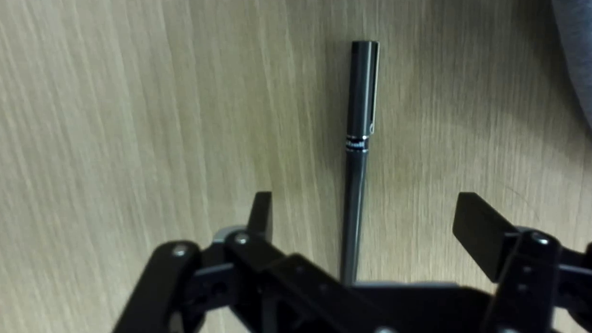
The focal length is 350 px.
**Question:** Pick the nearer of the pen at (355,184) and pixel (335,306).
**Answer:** pixel (335,306)

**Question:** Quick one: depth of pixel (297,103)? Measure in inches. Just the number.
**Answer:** 6.6

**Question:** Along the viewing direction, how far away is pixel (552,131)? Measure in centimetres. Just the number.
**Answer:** 17.2

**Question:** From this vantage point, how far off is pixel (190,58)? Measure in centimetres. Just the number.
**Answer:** 15.9

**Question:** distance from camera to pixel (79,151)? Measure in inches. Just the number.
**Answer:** 6.8

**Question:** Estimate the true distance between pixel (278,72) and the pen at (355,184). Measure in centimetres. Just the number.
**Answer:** 6.5

